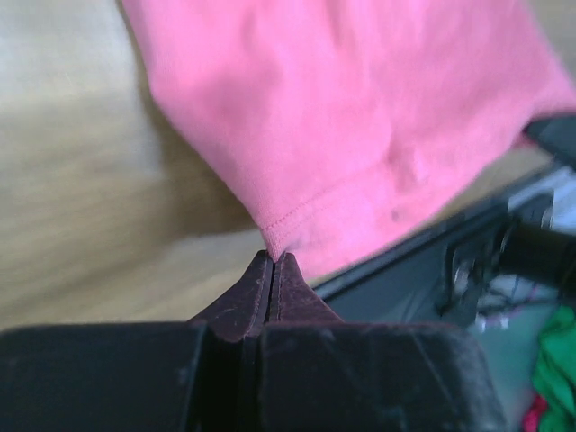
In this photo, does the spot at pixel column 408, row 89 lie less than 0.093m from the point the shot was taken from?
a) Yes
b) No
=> b)
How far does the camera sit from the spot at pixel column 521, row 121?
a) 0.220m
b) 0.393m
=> a)
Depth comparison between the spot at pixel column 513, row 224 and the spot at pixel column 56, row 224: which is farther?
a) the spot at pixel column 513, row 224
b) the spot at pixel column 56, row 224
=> a)
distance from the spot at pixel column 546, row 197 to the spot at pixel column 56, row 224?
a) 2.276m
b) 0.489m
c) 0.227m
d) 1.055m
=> b)
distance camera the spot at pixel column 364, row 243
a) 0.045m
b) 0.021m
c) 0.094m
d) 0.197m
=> d)
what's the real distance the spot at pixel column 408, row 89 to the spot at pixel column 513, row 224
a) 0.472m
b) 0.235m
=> b)
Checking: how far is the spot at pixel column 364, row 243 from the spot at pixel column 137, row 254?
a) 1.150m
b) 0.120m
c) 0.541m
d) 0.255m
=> b)
